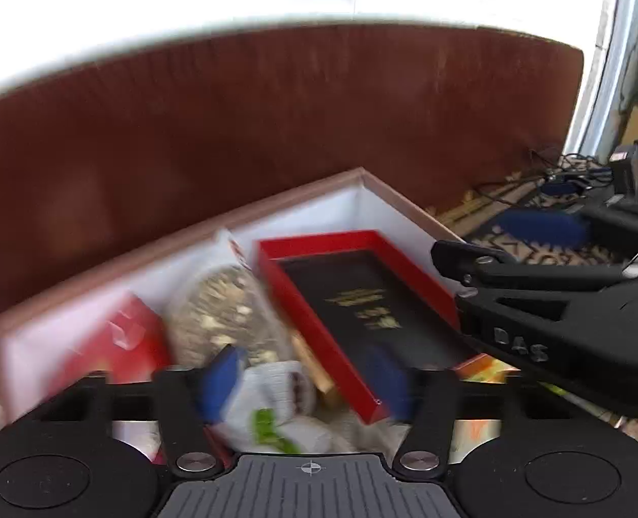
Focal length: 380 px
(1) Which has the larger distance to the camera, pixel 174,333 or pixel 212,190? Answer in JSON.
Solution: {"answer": "pixel 212,190"}
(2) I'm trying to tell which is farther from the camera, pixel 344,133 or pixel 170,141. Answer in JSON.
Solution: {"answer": "pixel 344,133"}
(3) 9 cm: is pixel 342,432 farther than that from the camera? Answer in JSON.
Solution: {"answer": true}
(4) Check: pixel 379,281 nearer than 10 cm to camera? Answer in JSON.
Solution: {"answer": false}
